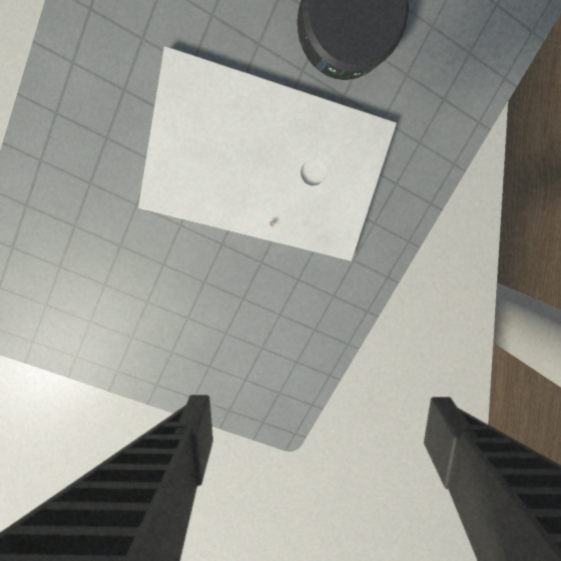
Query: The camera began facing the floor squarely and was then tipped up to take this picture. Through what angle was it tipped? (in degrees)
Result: approximately 18°
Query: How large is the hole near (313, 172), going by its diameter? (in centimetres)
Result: approximately 2.4 cm
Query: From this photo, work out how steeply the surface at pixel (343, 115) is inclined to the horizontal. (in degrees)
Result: approximately 0°
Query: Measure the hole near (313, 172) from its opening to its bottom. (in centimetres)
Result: approximately 0.5 cm
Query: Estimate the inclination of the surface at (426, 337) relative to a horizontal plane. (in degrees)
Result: approximately 0°
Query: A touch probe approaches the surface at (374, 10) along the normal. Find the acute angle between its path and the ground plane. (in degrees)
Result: approximately 90°
